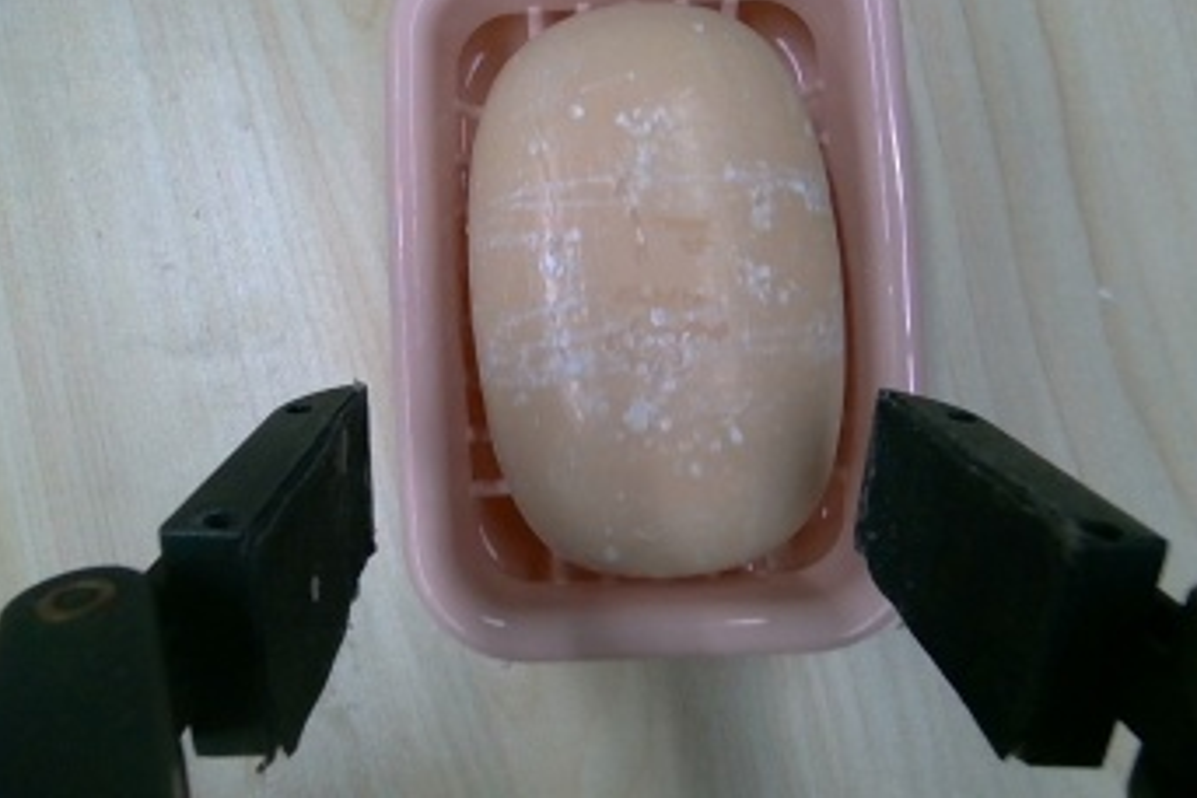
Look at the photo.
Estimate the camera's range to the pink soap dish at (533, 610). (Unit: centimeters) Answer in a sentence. The pink soap dish at (533, 610) is at a depth of 12.2 cm.
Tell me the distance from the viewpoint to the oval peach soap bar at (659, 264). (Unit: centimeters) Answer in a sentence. The z-distance from the camera to the oval peach soap bar at (659, 264) is 11.1 cm.
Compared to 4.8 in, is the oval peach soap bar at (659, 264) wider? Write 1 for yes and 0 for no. 0
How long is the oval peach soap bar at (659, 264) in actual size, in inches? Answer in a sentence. The estimated length of the oval peach soap bar at (659, 264) is 3.5 in.
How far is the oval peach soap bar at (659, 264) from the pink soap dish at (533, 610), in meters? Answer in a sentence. A straight line from the oval peach soap bar at (659, 264) to the pink soap dish at (533, 610) would be 0.058 m long.
